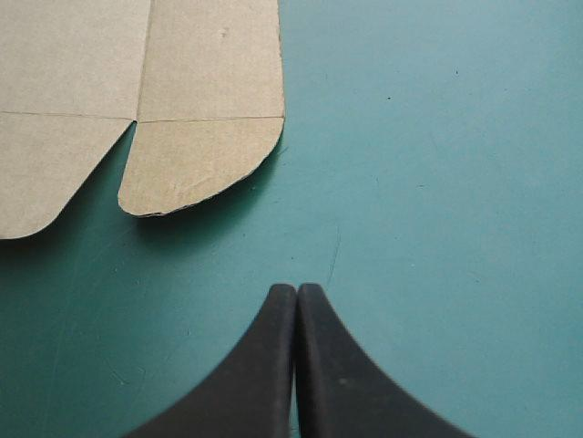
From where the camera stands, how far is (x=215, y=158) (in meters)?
0.28

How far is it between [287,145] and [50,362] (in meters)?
0.18

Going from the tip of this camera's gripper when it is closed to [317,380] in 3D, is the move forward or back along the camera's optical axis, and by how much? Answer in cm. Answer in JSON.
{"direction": "back", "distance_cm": 4.7}

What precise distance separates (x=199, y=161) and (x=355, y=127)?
0.10 m

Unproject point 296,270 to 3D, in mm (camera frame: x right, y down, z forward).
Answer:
(3, 40, 248)

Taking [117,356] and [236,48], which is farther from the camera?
[236,48]

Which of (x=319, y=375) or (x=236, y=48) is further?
(x=236, y=48)

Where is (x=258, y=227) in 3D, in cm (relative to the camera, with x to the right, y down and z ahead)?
(-1.9, 1.7, 26.1)

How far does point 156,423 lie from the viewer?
2.40 inches

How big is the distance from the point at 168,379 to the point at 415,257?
0.470 feet

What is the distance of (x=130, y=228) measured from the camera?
0.857ft

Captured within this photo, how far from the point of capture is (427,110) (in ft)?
0.99

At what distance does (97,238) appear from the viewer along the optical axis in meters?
0.26

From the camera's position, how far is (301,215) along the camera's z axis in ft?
0.87

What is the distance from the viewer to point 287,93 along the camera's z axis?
31.0 centimetres

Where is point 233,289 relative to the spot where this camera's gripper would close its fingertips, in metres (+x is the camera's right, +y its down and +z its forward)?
(-0.032, 0.017, 0.121)

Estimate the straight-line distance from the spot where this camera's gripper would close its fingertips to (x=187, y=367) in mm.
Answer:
125

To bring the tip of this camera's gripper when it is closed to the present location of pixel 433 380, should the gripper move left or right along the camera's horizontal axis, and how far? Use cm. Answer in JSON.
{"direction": "right", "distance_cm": 6.8}

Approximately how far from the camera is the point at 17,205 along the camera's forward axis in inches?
10.34

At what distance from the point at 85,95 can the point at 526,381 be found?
309mm

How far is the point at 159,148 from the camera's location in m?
0.28

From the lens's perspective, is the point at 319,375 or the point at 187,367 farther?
the point at 187,367

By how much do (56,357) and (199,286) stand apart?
0.252ft

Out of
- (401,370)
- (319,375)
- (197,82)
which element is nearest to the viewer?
(319,375)

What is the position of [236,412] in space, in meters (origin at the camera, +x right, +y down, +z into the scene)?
(-0.008, 0.031, 0.064)

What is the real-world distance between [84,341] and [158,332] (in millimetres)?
37

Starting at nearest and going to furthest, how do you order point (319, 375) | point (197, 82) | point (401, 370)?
point (319, 375), point (401, 370), point (197, 82)
